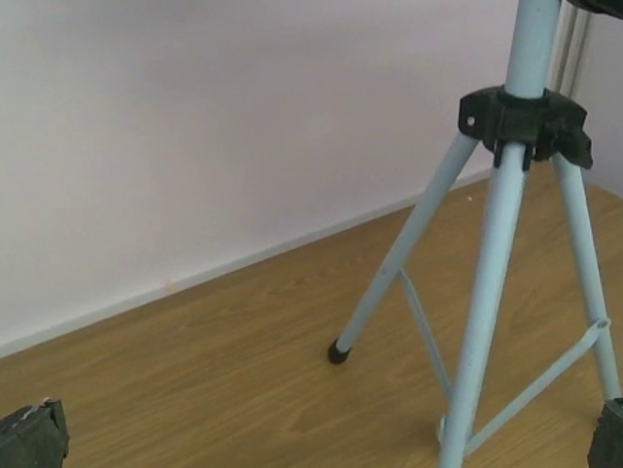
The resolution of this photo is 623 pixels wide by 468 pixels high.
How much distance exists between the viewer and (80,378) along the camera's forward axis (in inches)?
20.91

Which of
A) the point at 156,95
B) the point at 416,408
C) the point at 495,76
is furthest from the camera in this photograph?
the point at 495,76

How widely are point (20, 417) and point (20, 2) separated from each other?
46.3 cm

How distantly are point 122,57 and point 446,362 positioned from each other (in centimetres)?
41.4

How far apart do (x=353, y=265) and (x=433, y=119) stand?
0.807 feet

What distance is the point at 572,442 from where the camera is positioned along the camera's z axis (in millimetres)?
458

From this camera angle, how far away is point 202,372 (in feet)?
1.75

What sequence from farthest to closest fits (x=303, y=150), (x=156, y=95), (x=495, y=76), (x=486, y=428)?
(x=495, y=76), (x=303, y=150), (x=156, y=95), (x=486, y=428)

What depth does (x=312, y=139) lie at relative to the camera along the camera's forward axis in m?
0.67

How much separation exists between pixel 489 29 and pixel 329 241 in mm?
350

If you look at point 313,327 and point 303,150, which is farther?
point 303,150

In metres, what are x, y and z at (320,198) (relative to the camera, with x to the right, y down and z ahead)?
(0.012, -0.046, 0.722)

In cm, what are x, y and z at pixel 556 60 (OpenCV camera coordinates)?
(36.3, -25.6, 82.1)

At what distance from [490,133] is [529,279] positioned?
1.293 feet

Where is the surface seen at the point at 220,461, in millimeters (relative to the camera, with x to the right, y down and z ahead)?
(-74, 185, 456)

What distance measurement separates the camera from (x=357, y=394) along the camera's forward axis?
1.662 ft

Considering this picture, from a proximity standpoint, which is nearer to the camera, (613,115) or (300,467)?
(300,467)

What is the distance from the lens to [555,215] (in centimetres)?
73.1

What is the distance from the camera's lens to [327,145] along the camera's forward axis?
68.6cm

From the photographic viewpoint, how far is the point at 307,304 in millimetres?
607

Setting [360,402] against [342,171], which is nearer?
[360,402]

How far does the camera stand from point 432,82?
2.373 feet

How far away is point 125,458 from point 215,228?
27.9cm
